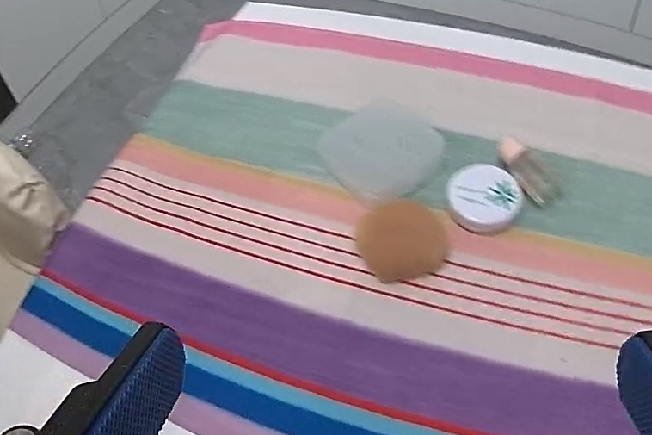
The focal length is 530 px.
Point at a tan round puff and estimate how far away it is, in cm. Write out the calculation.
Position in the image: (402, 241)
Edge pixels: (357, 249), (449, 230)
Apparent size = √((449 - 357)² + (249 - 230)²) = 94 px
Physical size ≈ 6.8 cm
Distance = focal length · physical size / apparent size = 530 · 6.8 / 94 = 38.3 cm
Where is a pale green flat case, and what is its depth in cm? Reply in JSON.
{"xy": [383, 151], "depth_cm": 41.5}
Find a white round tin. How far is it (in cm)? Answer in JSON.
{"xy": [482, 197], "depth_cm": 39.7}
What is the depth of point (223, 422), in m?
0.306
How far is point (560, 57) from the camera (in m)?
0.528
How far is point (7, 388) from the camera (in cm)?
30.8
